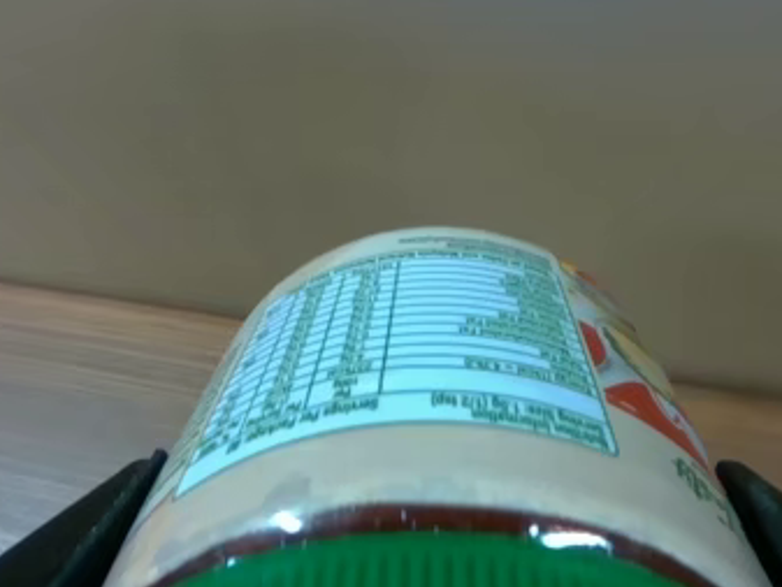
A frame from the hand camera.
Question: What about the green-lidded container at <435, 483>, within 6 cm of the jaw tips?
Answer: yes

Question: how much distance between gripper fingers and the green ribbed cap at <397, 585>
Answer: 0.043 m

